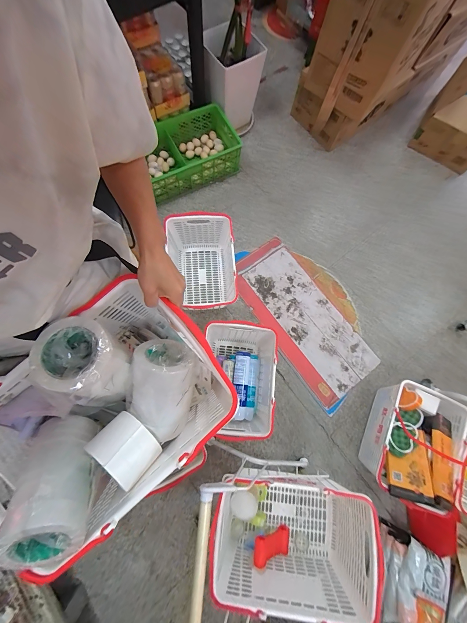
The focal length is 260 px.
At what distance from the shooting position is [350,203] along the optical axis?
1535mm

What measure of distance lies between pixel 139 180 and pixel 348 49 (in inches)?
54.60

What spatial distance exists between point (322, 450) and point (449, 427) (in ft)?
1.731

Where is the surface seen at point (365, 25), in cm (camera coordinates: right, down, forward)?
(52.3, -113.5, 103.5)

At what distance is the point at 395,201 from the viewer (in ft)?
5.082

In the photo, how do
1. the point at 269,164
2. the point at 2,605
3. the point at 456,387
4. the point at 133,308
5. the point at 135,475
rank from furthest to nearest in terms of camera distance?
the point at 269,164
the point at 456,387
the point at 2,605
the point at 133,308
the point at 135,475

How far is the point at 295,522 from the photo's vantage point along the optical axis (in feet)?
2.982

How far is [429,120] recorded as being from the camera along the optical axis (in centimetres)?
151.0

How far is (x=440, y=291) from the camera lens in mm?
1417

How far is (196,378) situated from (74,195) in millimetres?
415

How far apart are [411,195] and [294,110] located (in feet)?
2.894

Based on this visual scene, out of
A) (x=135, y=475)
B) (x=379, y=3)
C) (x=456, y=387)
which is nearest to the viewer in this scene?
(x=135, y=475)

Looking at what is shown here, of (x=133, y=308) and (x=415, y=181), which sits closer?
(x=133, y=308)

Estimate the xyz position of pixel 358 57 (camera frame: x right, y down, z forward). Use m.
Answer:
(0.549, -1.119, 1.147)

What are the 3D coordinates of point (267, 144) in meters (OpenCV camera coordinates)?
(0.206, -1.004, 1.564)

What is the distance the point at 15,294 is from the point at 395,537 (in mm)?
1516

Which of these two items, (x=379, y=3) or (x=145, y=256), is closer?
(x=145, y=256)

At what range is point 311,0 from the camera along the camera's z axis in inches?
58.45

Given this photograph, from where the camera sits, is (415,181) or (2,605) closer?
(2,605)

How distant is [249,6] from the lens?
1098mm

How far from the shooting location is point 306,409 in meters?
1.261

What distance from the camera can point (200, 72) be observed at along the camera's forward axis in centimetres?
127.0

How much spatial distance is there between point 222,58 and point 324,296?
4.038ft
